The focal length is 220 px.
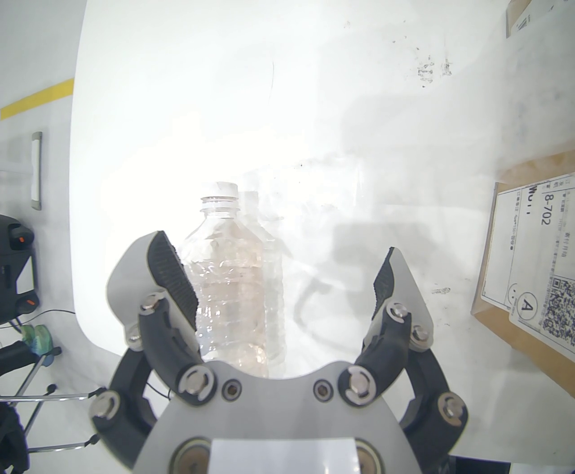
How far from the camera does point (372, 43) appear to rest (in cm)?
15.8

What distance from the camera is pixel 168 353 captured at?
6.8 cm

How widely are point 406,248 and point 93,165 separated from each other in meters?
0.36

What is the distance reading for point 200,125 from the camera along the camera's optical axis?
206 mm

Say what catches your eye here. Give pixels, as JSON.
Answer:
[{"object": "box", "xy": [521, 287]}, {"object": "bottle", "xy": [224, 269]}]

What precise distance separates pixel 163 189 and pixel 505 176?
0.30m

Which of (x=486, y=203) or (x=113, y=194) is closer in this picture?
(x=486, y=203)

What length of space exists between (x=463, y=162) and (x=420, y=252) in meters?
0.07

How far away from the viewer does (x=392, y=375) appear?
0.07 metres

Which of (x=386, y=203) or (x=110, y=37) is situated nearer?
(x=386, y=203)

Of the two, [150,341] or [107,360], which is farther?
[107,360]

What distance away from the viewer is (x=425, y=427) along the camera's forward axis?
63mm

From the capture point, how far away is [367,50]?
160 mm

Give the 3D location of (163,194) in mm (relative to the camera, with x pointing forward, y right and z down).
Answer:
(226, -124, -48)

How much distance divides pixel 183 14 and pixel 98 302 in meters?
0.35

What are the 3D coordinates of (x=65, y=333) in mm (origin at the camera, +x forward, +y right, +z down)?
(1319, -1424, 624)

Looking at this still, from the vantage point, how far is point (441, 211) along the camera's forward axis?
0.516ft

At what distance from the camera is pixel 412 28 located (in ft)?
0.49
